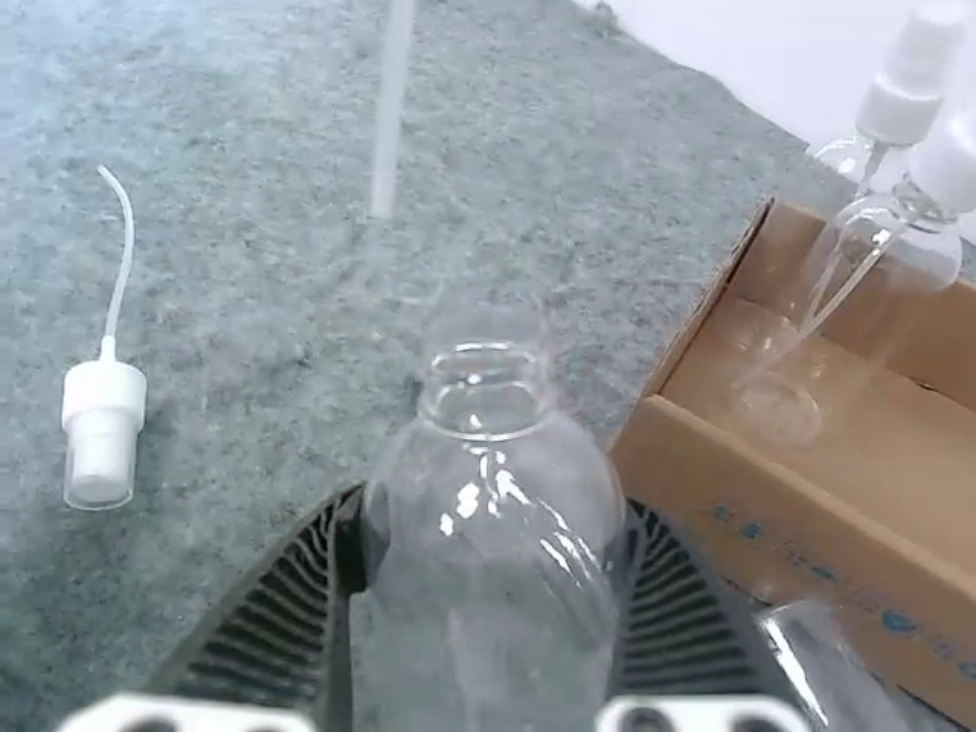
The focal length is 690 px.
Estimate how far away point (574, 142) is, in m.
0.39
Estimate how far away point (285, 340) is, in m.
0.25
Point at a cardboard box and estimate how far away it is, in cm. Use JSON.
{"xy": [856, 519], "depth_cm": 19.0}
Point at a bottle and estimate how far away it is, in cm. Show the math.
Position in the image: (493, 502)
Opposite edges: (363, 512), (624, 512)
Size in pixels = 624 - 363 = 261 px
Real size ~ 4.4 cm
Depth = focal length * real size / size in pixels = 690 * 4.4 / 261 = 11.6 cm
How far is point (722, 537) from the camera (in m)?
0.22
